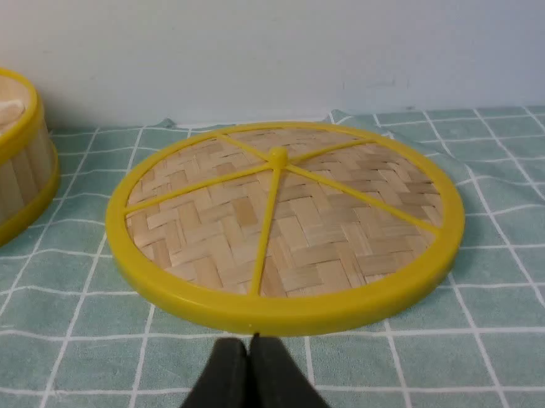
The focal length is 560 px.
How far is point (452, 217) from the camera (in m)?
0.359
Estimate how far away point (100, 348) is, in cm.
31.5
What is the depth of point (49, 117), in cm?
53.7
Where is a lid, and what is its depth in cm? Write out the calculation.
Location: (286, 224)
Endpoints: (106, 229), (463, 229)
Size in the image = 463 - 106 = 357 px
Physical size ≈ 22.7 cm
Depth = focal length × physical size / size in the image = 560 × 22.7 / 357 = 35.6 cm
